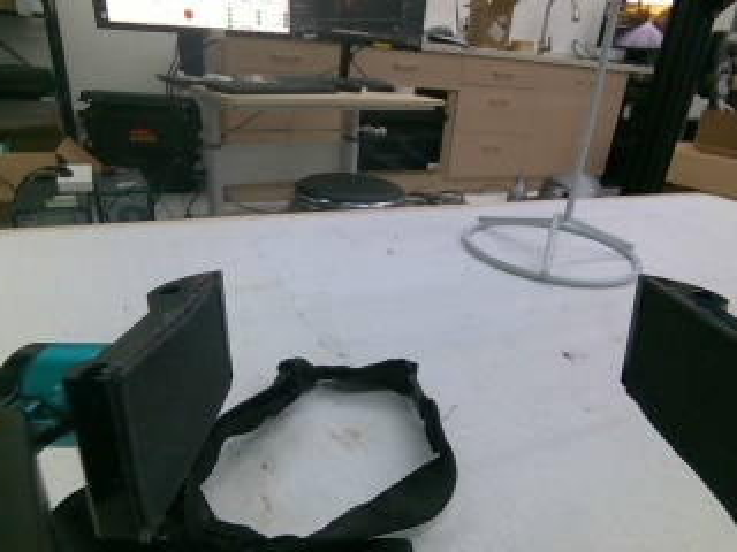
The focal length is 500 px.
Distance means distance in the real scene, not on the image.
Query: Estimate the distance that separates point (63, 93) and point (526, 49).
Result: 255.7 centimeters
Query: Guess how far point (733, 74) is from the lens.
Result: 325.6 centimeters
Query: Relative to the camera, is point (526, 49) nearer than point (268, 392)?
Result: no
